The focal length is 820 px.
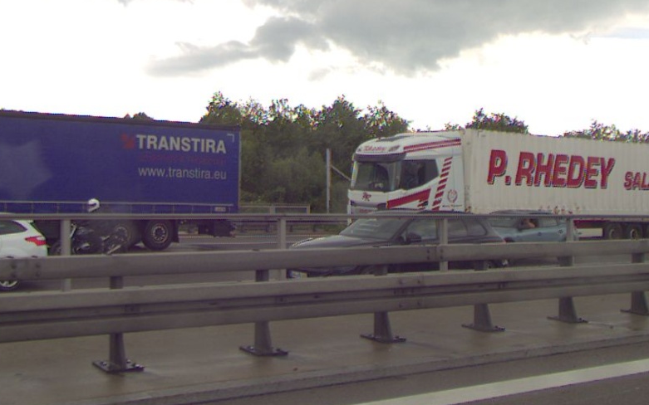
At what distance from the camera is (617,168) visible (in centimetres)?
3263

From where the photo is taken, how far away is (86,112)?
941 inches

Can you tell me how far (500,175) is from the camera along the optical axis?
2855 cm

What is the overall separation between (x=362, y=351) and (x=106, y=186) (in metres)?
18.9

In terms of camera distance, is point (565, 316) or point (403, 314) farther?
point (565, 316)

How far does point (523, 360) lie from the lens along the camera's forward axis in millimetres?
7109

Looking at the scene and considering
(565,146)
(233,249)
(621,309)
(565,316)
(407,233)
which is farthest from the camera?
(565,146)

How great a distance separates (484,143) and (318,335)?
850 inches

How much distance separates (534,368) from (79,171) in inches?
756

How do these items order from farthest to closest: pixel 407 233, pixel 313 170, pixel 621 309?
pixel 313 170 → pixel 621 309 → pixel 407 233

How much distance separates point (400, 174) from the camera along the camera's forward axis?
25944 millimetres

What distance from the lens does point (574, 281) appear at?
8983 millimetres

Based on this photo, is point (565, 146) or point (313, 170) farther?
point (313, 170)

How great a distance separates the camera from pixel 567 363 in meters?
7.11

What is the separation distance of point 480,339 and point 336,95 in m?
73.1

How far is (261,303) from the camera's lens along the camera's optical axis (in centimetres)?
653

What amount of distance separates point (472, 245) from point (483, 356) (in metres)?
1.38

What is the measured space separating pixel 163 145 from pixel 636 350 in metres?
19.7

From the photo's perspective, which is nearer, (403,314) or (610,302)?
(403,314)

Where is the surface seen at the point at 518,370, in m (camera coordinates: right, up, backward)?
(1.52, -1.28, -6.79)

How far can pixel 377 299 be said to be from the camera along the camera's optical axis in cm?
729

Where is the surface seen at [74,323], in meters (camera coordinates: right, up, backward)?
(-1.74, -0.81, -5.54)

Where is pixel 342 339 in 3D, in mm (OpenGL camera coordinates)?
(138, -1142, -7174)
